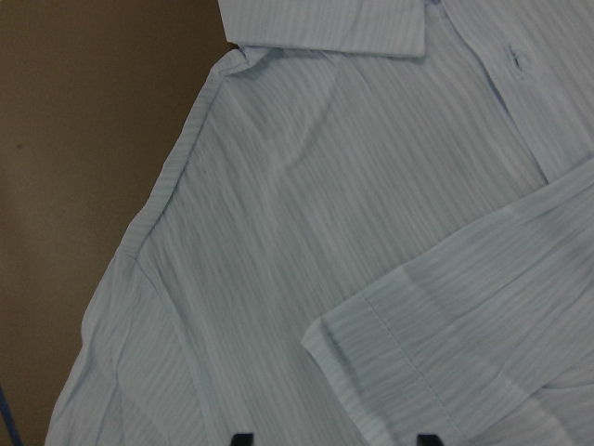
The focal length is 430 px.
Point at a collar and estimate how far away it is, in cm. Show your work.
Pixel: (368, 27)
Endpoints: (225, 28), (423, 28)
Span in pixels = 423 - 225 = 198 px
True span: about 12.1 cm
Distance from the camera = focal length * true span / span in pixels = 430 * 12.1 / 198 = 26.3 cm
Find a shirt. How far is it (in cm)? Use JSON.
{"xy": [354, 260], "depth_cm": 24.3}
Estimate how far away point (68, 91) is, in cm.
32.0
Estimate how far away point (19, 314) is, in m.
0.335
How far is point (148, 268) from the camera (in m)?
0.293
